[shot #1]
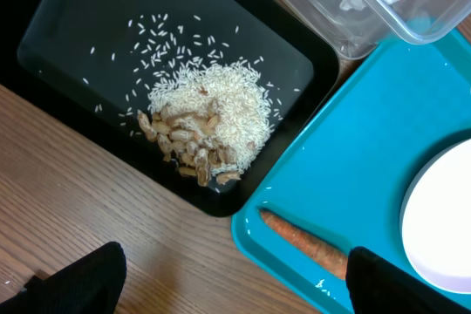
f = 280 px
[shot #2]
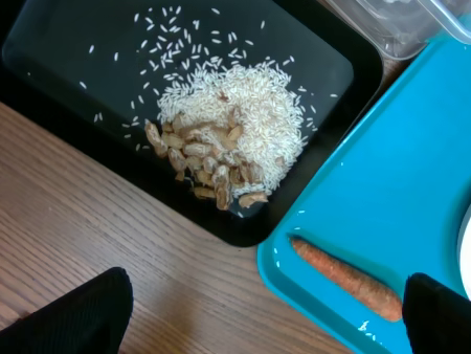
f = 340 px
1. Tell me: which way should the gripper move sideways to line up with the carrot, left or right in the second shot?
right
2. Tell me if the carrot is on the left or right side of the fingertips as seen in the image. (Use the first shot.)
right
